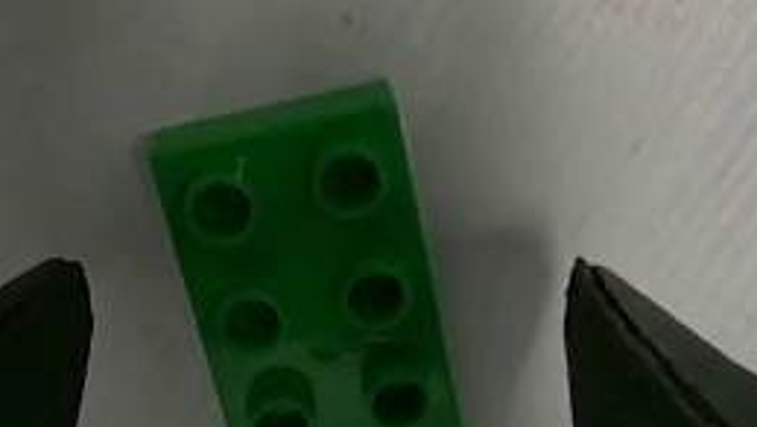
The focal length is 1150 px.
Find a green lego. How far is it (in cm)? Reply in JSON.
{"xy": [290, 203], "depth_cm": 14.4}
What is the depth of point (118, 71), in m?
0.147
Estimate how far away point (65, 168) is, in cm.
15.0
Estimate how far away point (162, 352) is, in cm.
16.1
